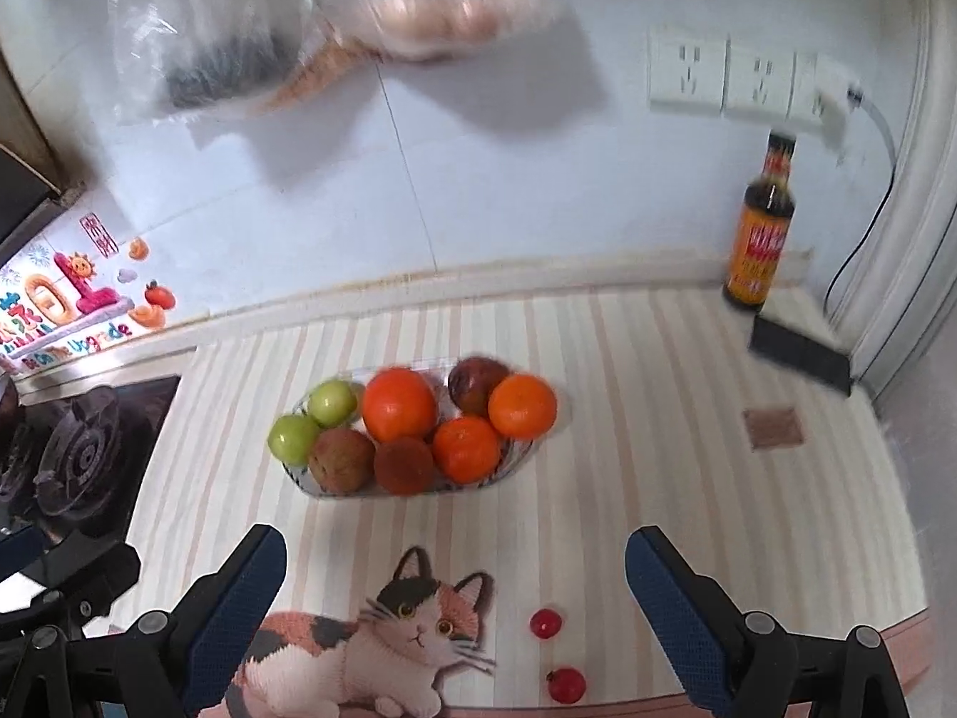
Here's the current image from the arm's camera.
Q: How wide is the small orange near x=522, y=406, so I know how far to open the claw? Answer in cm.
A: approx. 6.1 cm
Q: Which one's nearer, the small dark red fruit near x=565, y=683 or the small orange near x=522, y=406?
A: the small dark red fruit
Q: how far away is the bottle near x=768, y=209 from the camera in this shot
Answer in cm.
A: approx. 35.9 cm
